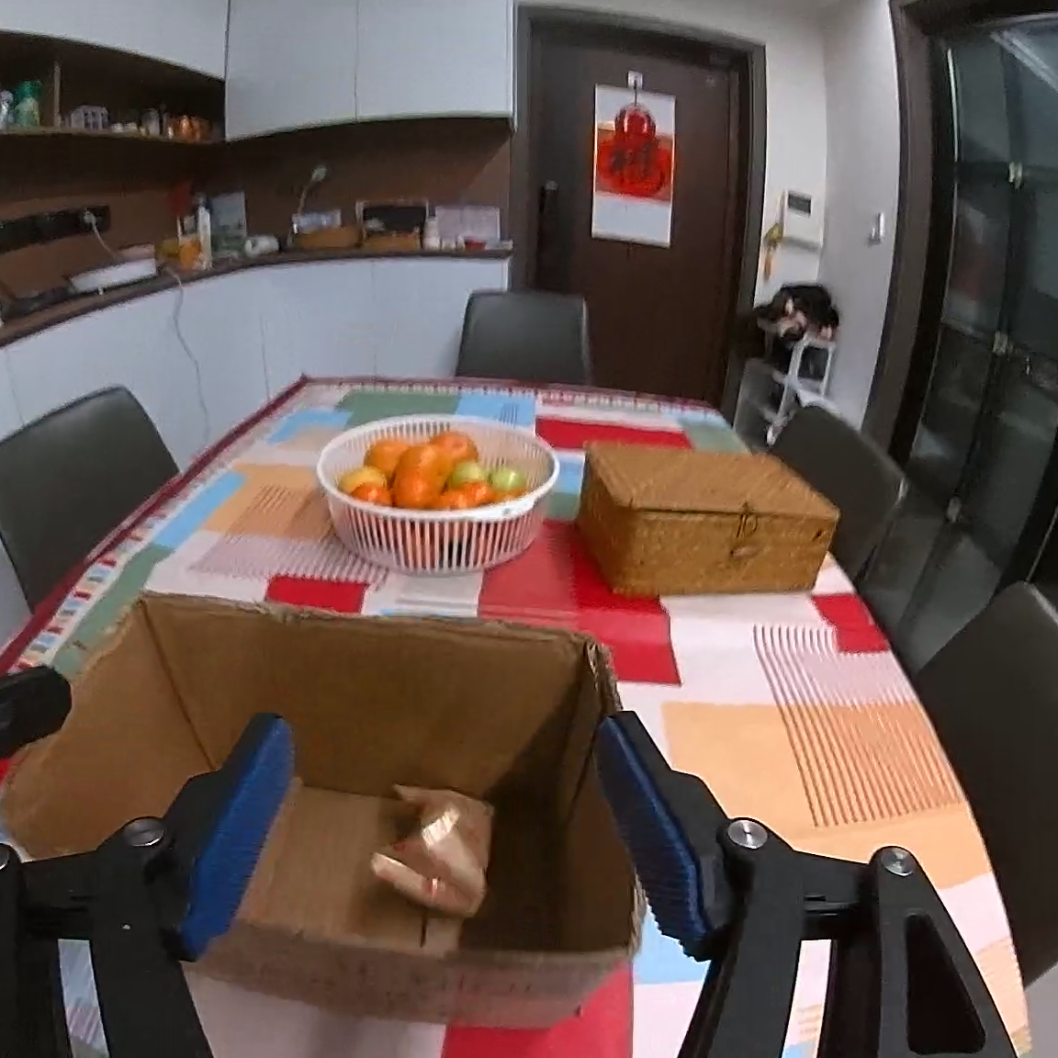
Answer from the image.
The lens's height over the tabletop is 31.2cm.
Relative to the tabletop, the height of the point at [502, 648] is 14.2cm.
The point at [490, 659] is 13.4cm above the tabletop.
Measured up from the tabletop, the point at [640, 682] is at 0.0cm.
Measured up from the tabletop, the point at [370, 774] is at 3.3cm.
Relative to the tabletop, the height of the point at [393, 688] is 10.9cm.
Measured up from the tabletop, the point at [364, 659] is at 12.7cm.
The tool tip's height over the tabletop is 20.9cm.
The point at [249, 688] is 9.5cm above the tabletop.
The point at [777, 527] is 7.8cm above the tabletop.
